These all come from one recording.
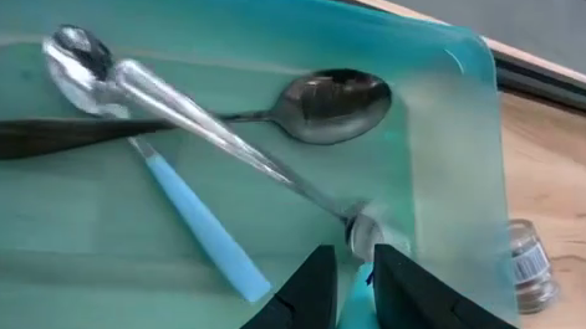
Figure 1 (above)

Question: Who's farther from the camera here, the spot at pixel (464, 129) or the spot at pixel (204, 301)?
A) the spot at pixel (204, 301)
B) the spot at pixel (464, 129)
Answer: B)

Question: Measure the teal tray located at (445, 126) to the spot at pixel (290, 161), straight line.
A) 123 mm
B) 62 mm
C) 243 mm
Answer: A)

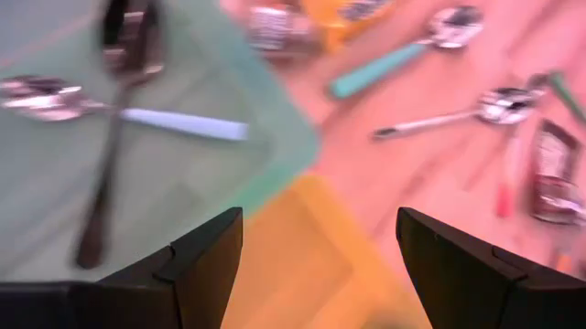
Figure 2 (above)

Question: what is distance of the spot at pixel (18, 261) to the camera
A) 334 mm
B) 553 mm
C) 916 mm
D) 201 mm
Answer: D)

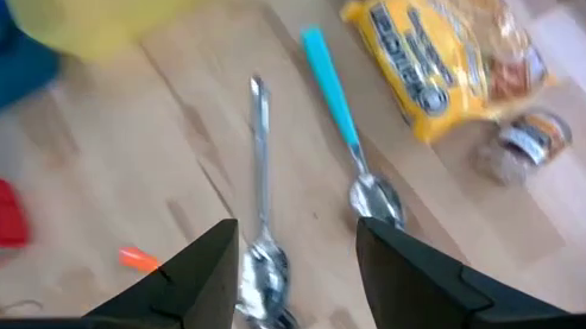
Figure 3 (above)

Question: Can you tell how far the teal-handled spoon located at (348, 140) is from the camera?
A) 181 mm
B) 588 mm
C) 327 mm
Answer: C)

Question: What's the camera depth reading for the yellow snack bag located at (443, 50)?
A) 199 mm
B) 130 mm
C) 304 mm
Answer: C)

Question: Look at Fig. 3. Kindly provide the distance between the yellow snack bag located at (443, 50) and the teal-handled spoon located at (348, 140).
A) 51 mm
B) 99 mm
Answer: B)

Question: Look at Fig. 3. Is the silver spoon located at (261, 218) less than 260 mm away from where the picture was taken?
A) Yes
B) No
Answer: B)

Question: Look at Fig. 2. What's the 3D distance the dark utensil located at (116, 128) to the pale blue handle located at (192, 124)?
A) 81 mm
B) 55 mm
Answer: B)

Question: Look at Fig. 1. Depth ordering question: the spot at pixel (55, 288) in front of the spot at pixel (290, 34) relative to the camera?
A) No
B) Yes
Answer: B)

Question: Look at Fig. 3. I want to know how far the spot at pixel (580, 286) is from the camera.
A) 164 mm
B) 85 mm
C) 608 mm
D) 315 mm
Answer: D)

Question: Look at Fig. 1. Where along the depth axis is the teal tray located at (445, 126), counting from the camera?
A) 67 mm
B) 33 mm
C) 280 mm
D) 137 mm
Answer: C)

